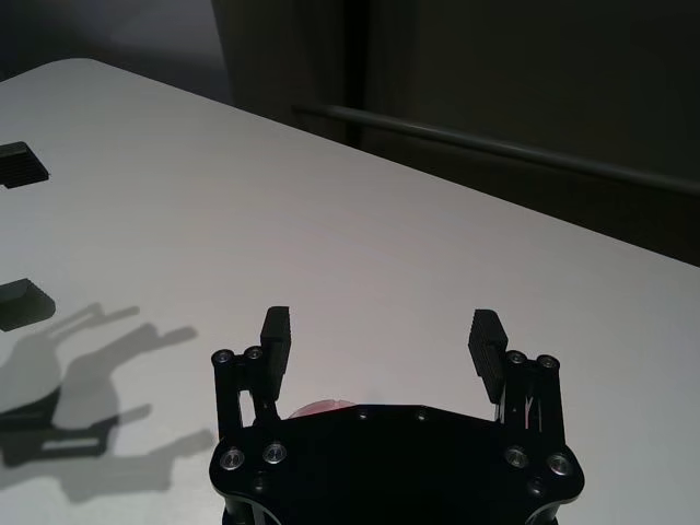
Give me the range from the camera to the point at <435, 356>.
Close to 0.296m.

camera to the point at <584, 245> distance pls
It's about 0.363m away.

Camera-to-point at <553, 497> range?
It's about 0.098m away.

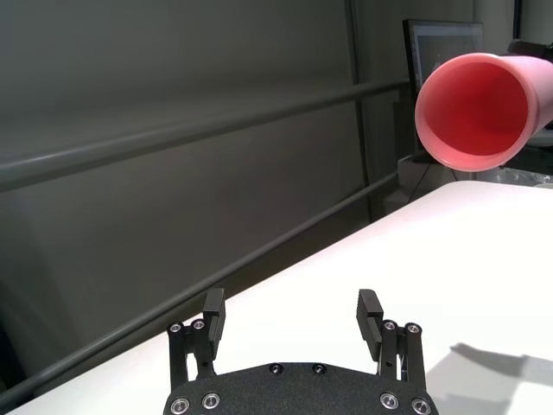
Give me the range from the camera to the point at <91, 266>.
Close to 0.791m.

camera to the point at <224, 399> distance pls
It's about 0.097m away.

Camera-to-point at <189, 290> range?
It's about 0.772m away.

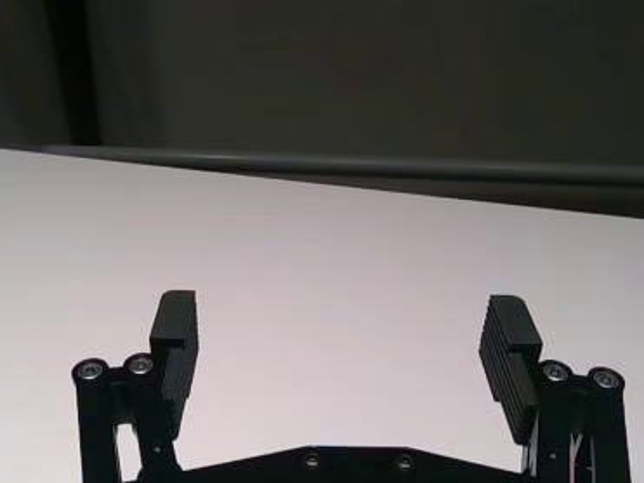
Give me the range from the camera to the point at <226, 440>.
Close to 0.278m.

camera to the point at <613, 435> distance pls
It's about 0.133m away.

Camera-to-point at <295, 235> range?
It's about 0.413m away.

